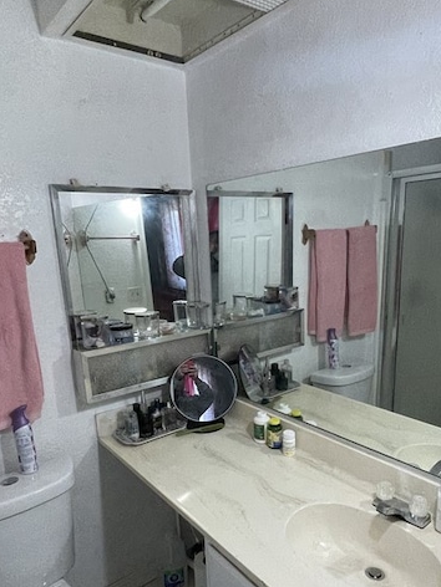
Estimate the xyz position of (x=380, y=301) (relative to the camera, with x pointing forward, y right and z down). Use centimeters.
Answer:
(128, 49, 4)

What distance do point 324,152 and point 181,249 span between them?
0.75 meters

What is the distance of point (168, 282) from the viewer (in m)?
1.82

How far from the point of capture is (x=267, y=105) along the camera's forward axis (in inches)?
60.7

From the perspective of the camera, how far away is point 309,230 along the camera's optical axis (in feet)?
4.86

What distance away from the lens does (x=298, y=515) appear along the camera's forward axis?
112 centimetres

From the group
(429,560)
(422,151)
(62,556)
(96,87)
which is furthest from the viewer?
(96,87)

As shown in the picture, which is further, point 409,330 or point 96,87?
point 96,87

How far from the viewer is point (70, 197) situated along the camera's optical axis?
1588 millimetres

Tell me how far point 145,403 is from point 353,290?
95 cm

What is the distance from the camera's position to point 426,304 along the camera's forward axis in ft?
3.85

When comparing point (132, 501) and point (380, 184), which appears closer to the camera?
point (380, 184)

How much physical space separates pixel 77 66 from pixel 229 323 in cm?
110

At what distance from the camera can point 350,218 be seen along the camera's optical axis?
1351mm

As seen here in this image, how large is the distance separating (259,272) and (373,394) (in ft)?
2.09

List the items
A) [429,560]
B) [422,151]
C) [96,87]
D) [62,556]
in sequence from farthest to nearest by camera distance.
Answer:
[96,87]
[62,556]
[422,151]
[429,560]

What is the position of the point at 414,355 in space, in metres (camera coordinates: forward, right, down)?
(1.21, 0.57, 0.19)

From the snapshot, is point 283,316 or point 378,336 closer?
point 378,336

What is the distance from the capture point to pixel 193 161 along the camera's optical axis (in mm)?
1887

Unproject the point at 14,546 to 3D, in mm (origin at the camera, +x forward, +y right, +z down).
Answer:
(1278, -669, 829)

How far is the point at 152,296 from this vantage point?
1.78 metres

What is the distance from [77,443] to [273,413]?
792 mm

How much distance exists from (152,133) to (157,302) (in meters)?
0.68
